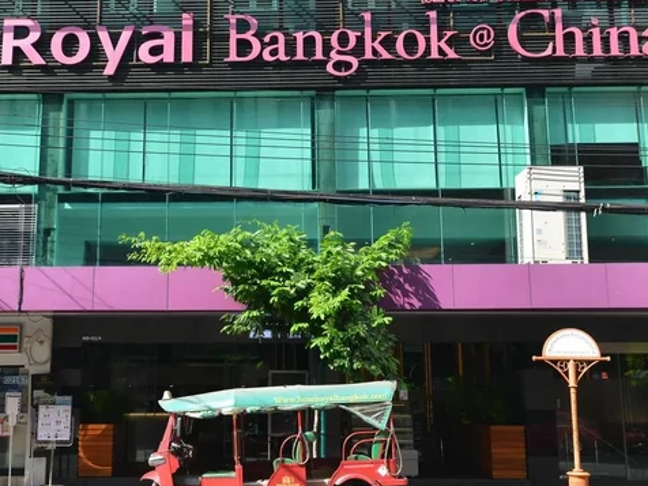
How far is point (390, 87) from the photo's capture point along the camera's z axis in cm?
1972

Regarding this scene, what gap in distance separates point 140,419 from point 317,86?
8.03 m

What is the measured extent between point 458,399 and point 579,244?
414cm

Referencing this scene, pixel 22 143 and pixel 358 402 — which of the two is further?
pixel 22 143

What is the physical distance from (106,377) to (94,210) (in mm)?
3601

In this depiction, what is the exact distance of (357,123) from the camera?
19781 mm

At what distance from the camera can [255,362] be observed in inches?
772

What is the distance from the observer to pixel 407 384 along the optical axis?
19630 mm

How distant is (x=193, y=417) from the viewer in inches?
545

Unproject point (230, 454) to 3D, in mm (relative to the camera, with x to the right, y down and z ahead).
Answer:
(-1809, 4057, 17804)

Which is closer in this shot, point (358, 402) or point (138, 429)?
point (358, 402)

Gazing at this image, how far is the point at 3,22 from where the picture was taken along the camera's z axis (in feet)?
64.0

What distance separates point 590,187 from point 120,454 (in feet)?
37.0

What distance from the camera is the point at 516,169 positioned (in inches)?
768

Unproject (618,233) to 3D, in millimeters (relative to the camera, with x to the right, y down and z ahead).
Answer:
(5936, -206, 19206)

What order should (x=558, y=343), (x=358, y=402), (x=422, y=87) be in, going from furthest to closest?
(x=422, y=87), (x=558, y=343), (x=358, y=402)

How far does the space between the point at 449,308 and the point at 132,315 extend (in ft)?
20.3

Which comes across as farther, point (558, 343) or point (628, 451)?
point (628, 451)

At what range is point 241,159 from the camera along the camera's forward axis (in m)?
19.5

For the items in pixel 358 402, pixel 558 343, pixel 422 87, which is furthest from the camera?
pixel 422 87

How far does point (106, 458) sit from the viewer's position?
19157mm

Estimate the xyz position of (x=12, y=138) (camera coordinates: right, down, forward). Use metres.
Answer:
(-6.72, -2.26, 19.43)

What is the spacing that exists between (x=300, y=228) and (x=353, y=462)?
605cm
